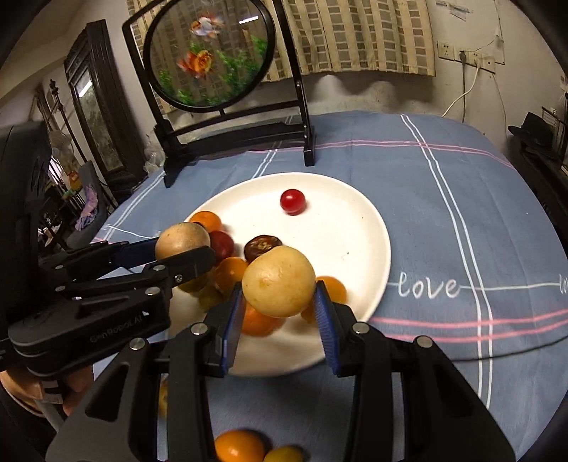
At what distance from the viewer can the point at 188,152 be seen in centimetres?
48.2

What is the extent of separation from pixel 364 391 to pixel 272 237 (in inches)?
7.75

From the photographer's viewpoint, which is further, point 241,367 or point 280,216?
point 280,216

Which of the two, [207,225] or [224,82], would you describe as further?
[224,82]

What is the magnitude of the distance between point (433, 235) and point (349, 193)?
11.1 centimetres

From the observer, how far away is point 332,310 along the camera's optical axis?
0.087 m

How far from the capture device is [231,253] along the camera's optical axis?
0.759 ft

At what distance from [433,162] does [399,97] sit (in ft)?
2.435

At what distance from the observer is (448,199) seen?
0.225 m

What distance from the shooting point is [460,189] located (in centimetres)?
22.7

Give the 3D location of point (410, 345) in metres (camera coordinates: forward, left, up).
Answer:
(0.066, -0.050, -0.044)

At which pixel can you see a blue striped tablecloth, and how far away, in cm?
(462, 198), 21.7 cm

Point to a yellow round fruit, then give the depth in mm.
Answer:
(278,285), 97 mm

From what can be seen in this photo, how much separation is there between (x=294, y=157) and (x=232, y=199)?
169 millimetres

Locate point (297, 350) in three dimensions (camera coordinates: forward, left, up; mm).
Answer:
(155, -13, -94)

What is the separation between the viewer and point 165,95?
36.7 centimetres

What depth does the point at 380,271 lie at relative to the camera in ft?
0.551

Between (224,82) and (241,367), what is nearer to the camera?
(241,367)

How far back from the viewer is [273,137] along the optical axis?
42.0 cm
